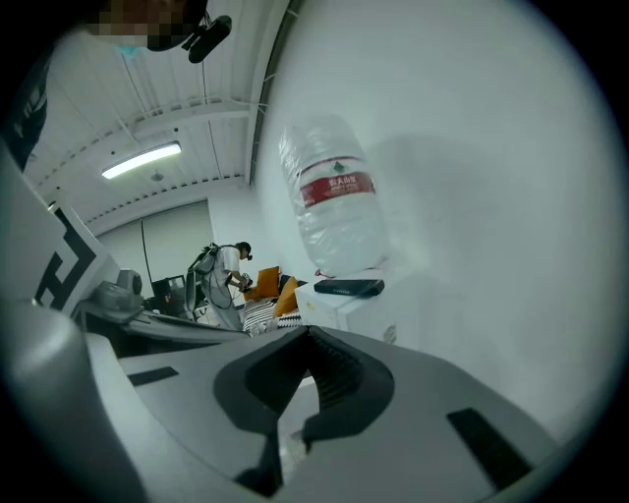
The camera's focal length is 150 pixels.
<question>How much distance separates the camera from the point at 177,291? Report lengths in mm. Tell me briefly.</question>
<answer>Somewhere near 2271 mm.</answer>
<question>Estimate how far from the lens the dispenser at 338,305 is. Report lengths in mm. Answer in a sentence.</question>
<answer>It's about 293 mm away.</answer>
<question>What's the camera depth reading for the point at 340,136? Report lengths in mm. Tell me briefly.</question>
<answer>Close to 329 mm.</answer>
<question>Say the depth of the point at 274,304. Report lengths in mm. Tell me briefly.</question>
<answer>Close to 1839 mm.</answer>
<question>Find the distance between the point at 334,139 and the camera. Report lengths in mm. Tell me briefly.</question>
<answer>Roughly 325 mm.</answer>
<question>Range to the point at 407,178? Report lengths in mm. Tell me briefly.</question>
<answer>Approximately 363 mm.</answer>
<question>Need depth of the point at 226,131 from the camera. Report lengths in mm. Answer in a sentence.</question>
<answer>I'd say 1660 mm.</answer>
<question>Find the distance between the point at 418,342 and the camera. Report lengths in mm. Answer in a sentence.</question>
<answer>I'd say 392 mm.</answer>
